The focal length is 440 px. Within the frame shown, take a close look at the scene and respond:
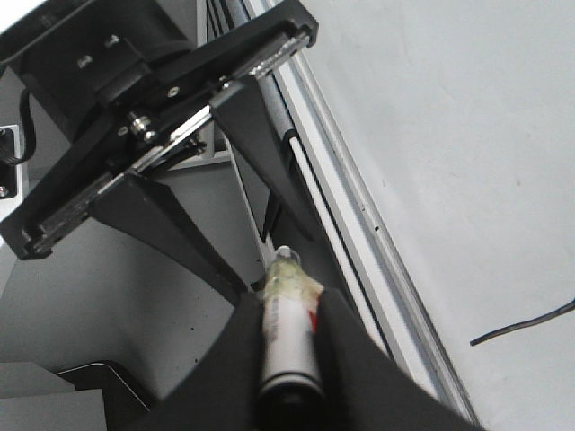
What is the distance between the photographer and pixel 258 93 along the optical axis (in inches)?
6.61

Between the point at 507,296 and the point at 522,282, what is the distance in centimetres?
1.5

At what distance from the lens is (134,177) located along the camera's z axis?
166 millimetres

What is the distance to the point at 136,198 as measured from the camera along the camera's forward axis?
0.540ft

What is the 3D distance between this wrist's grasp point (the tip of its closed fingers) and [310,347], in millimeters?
24

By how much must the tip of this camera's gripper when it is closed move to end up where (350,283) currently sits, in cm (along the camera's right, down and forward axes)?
(5.7, 4.2, 30.6)

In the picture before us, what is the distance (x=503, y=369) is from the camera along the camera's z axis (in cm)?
24.2

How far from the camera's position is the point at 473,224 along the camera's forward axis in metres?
0.240

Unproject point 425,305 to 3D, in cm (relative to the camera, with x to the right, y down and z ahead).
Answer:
(9.2, 6.8, 30.1)

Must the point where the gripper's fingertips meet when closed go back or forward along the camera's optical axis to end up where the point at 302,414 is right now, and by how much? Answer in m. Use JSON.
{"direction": "back", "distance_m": 0.038}

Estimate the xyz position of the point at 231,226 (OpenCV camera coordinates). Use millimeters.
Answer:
(-171, 59, 1258)

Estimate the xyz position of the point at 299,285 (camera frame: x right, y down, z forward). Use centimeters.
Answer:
(0.2, 2.3, 12.6)

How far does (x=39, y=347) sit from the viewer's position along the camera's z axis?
3.256 feet

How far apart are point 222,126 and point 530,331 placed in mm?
178

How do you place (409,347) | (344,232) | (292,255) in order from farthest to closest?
(344,232) > (409,347) > (292,255)

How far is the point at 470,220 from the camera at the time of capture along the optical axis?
0.794 feet

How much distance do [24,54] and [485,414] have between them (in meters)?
0.297

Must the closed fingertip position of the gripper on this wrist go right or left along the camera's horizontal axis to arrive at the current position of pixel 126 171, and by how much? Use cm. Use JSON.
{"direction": "left", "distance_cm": 6.5}

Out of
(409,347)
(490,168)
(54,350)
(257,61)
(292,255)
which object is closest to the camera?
(292,255)

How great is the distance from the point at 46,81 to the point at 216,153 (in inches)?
44.63

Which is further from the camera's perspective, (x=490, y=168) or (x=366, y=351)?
(x=490, y=168)

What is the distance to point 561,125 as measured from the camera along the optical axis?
0.181 meters

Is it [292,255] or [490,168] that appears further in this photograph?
[490,168]

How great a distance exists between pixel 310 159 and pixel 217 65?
0.924ft

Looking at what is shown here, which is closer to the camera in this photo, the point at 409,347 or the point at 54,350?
the point at 409,347

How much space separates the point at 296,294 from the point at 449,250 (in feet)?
0.570

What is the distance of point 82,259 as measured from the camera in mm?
1134
